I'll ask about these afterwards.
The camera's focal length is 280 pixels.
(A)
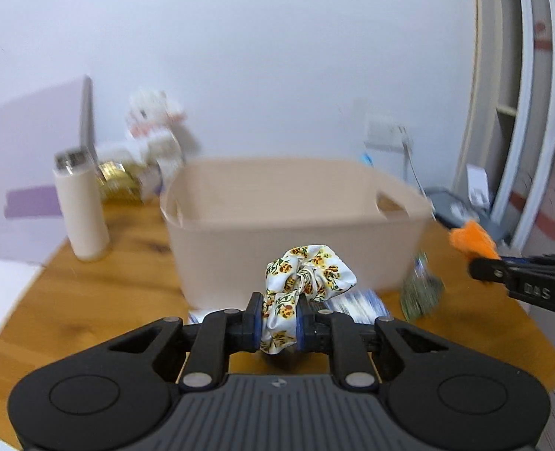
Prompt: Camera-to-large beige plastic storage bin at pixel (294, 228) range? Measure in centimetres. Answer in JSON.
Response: {"result_cm": 22.7}

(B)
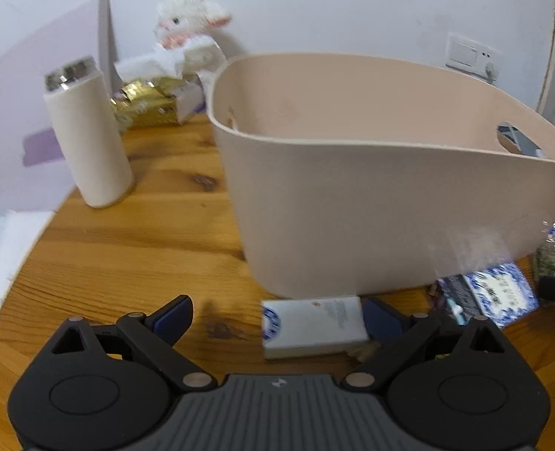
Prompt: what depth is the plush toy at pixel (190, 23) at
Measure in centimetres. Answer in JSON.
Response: {"result_cm": 38.7}

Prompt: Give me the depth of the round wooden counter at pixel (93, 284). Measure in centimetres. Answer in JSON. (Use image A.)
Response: {"result_cm": 30.0}

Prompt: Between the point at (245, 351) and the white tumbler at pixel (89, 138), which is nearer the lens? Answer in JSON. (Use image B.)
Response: {"result": "point at (245, 351)"}

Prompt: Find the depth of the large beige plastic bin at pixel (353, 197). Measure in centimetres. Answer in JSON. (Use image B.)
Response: {"result_cm": 10.2}

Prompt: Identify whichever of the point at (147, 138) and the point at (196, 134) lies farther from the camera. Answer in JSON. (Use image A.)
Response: {"result": "point at (196, 134)"}

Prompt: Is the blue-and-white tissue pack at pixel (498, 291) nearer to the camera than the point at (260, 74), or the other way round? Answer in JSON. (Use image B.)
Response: {"result": "blue-and-white tissue pack at pixel (498, 291)"}

